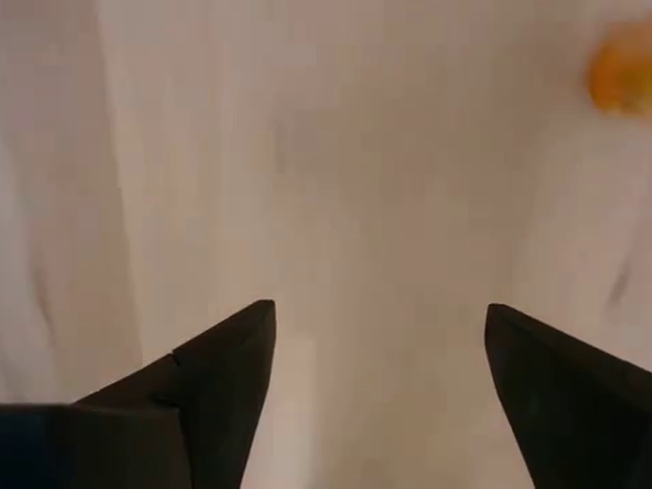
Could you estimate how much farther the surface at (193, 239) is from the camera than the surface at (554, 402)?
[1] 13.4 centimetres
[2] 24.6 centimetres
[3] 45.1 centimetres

[1] 13.4 centimetres

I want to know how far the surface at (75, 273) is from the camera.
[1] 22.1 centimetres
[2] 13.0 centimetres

[1] 22.1 centimetres

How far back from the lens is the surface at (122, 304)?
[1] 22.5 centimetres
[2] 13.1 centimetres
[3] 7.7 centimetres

[1] 22.5 centimetres

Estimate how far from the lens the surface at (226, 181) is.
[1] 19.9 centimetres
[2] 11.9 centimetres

[1] 19.9 centimetres

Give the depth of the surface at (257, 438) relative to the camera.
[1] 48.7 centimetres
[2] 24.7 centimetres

[2] 24.7 centimetres

